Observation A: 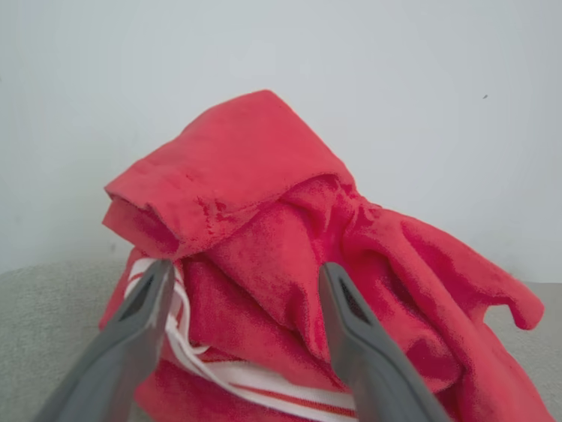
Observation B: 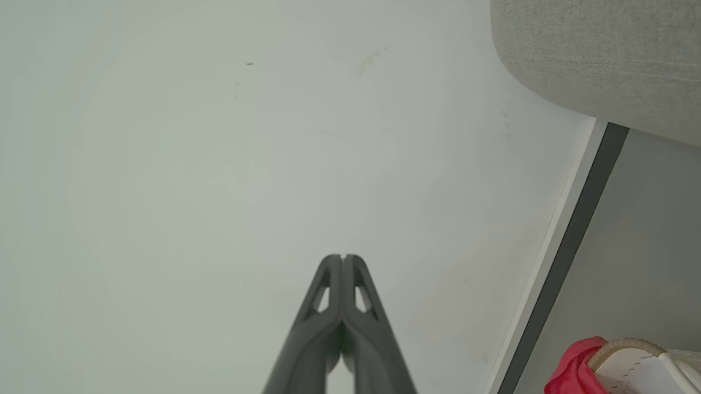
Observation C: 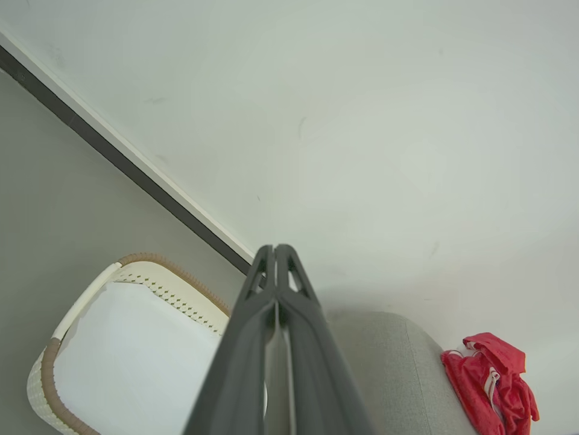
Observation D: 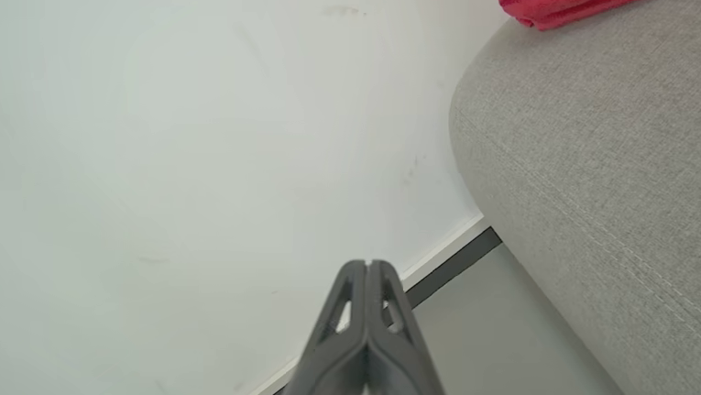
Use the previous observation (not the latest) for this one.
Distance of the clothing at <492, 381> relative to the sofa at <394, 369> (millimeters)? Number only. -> 177
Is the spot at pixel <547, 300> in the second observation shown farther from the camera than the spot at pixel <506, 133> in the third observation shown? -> yes
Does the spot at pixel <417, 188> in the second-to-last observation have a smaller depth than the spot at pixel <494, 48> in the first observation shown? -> no
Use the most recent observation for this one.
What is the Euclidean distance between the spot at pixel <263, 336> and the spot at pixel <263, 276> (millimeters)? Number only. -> 123
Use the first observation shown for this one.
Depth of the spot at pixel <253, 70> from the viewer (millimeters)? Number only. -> 338
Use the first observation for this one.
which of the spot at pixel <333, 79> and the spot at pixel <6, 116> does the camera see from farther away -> spot at pixel <333, 79>
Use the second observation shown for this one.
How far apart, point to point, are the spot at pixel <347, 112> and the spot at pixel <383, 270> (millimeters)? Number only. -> 279
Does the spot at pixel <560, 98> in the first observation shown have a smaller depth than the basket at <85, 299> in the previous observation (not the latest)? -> no
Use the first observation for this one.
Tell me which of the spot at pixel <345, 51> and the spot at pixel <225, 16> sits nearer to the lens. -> spot at pixel <225, 16>
